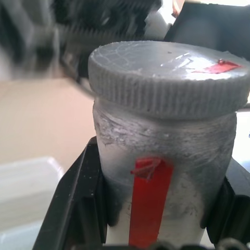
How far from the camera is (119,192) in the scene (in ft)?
0.207

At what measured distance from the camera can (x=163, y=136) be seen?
0.053 meters

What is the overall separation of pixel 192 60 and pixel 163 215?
48 millimetres

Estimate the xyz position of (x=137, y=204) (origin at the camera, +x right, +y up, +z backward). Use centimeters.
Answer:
(0.4, -2.3, -6.0)

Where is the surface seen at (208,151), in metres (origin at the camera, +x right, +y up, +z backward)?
(0.023, -0.007, -0.056)

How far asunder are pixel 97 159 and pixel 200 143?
3.5cm

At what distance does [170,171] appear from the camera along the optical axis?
0.181 feet

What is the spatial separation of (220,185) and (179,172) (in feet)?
0.062

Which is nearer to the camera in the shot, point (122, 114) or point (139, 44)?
point (122, 114)

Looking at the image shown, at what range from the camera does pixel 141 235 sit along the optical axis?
6.7 cm

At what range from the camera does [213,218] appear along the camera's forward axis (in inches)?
2.68

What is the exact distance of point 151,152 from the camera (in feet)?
0.178

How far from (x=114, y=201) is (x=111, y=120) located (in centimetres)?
2.8

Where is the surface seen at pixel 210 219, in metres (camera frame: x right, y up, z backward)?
(0.030, -0.033, -0.070)

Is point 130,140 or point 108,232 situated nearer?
point 130,140

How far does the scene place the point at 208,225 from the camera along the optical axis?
0.071m

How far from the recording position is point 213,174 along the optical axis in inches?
2.33

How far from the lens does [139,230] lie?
0.216 feet

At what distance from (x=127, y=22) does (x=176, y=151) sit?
0.073 meters
